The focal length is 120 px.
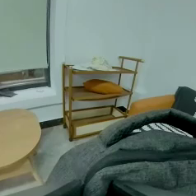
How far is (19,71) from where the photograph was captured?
57.34 inches

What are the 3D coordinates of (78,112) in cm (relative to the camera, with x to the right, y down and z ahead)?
(-25.1, 18.3, 159.4)

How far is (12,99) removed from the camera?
1.23 meters

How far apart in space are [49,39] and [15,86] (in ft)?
2.33

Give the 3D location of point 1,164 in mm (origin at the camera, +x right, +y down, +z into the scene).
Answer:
(-453, 289, 440)

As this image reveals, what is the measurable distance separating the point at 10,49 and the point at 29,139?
1105mm

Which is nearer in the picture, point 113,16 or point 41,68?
point 113,16

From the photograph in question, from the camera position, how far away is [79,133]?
1376 millimetres

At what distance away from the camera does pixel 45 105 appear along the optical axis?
4.585ft

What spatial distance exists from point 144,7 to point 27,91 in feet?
6.21

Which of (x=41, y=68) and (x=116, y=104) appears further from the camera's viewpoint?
(x=116, y=104)

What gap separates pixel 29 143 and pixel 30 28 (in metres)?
1.23

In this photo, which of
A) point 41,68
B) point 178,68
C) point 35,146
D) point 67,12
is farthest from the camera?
point 41,68

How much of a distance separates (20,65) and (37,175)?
1188mm

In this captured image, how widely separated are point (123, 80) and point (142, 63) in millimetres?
409

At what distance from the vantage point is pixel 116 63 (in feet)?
5.51

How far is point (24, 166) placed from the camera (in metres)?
0.53

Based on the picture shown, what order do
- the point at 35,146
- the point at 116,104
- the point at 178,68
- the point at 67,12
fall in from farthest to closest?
the point at 116,104 > the point at 178,68 > the point at 67,12 > the point at 35,146

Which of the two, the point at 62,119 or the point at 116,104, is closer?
the point at 62,119

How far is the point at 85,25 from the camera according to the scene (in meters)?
1.28

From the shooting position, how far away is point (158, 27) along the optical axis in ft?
4.91

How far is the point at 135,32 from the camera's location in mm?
1625

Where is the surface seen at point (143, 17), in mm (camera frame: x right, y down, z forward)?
(620, -1137, 1585)
